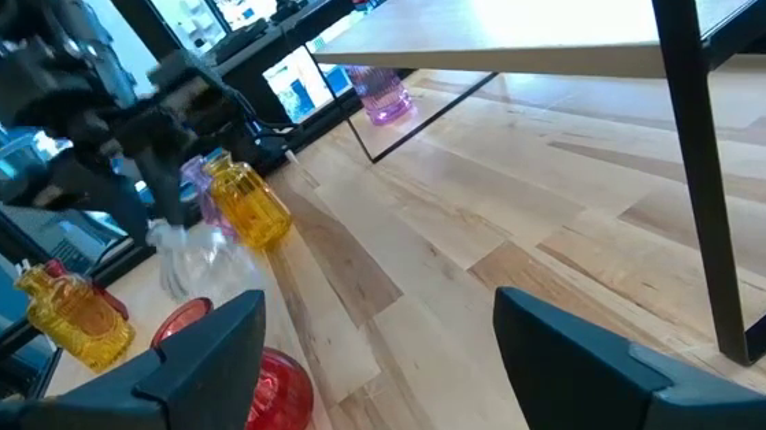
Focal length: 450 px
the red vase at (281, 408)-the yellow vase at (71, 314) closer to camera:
the red vase
